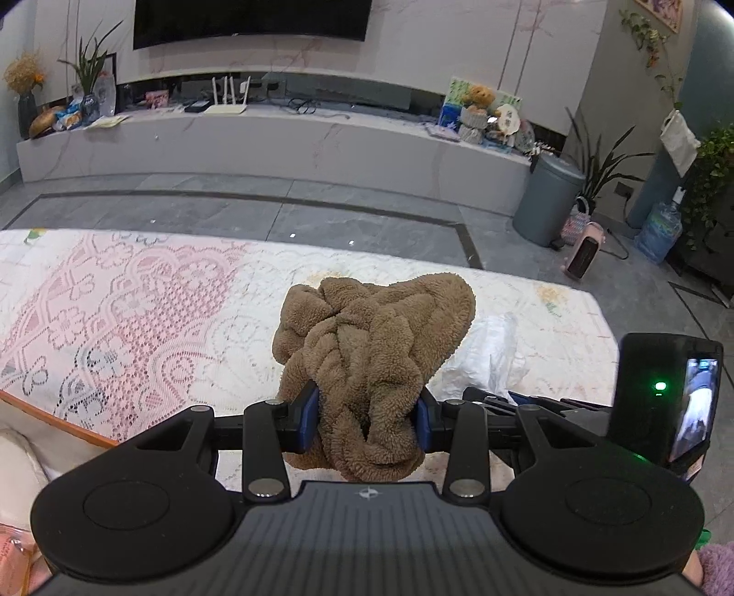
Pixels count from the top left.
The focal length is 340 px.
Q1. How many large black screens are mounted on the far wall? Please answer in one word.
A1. One

Q2. The spot at 522,387 vs the spot at 334,117: is the first one nearer the camera?
A2. yes

Q3. Which object has the greater depth, the spot at 403,116 or the spot at 612,342?
A3. spot at 403,116

Q4. Straight-line distance, the spot at 532,169 to the long low TV bench @ 275,138? I need it in metres.
A4. 1.11

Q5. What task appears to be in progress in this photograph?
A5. A brown fleecy cloth is being held and handled over a table with a gripper.

Q6. Tell me the distance from the viewpoint to the crumpled brown fleece cloth @ 372,349. I need it in metres.
A6. 0.12

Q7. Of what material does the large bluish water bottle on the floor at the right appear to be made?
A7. The water bottle appears to be made of translucent plastic.

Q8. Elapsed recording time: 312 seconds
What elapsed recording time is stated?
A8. The stated elapsed recording time is 312 seconds.

